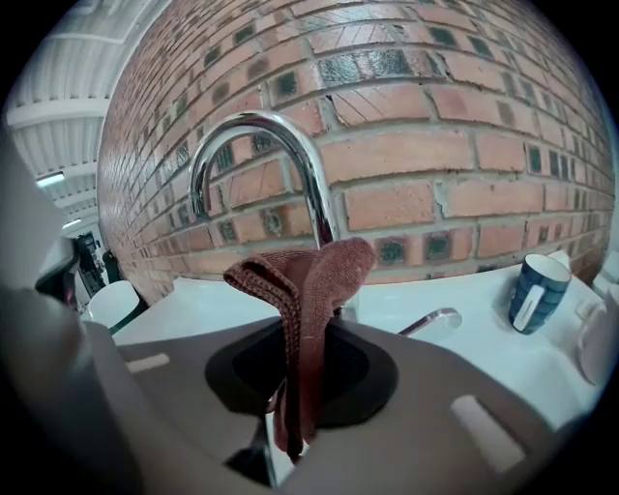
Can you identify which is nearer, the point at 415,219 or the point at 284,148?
the point at 284,148

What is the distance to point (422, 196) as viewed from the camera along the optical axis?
0.146 metres

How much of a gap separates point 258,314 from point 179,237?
0.967 ft

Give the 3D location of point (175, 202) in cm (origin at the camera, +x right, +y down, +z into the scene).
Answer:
(-31.7, -10.1, 27.0)

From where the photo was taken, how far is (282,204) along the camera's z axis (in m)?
0.200

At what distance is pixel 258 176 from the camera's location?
194 mm

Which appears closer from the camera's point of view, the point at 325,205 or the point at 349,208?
the point at 325,205

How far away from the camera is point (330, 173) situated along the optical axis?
0.553ft

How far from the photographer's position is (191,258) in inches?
12.62

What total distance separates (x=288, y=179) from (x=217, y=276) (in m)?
0.278

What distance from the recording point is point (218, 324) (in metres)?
0.264

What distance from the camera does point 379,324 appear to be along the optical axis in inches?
7.05

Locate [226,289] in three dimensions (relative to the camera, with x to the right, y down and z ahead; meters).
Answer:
(-0.182, 0.100, 0.293)

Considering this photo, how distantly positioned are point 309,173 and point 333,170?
0.082m

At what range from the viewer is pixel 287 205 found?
199 millimetres

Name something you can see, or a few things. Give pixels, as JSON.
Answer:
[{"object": "cloth", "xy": [309, 280]}, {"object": "blue mug", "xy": [537, 291]}, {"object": "faucet lever", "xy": [429, 321]}]

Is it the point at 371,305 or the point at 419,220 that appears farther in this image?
the point at 371,305

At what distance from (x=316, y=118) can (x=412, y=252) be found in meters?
0.211
